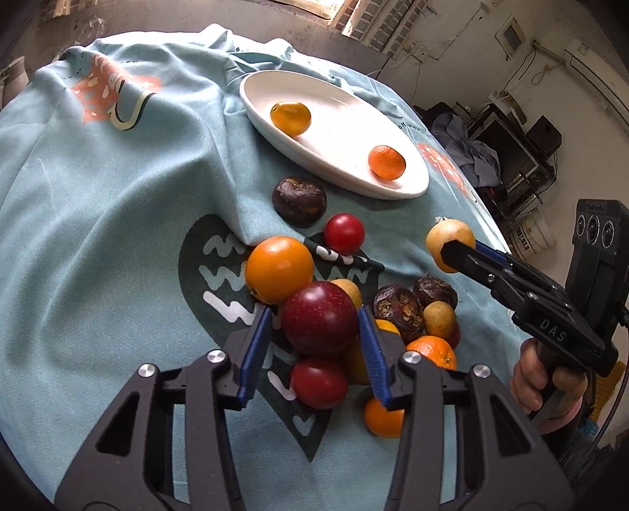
1. Let's figure out how wide the red cherry tomato seen at (344, 233) is. Round it. Tell me briefly.
Probably around 3 cm.
2. the red cherry tomato seen at (344, 233) vs the wrinkled light blue cloth seen at (114, 265), which is further away
Tell me briefly.
Probably the red cherry tomato.
3. camera to the white plate distance pls
Round it. Answer in a sentence.
I'd say 31 cm.
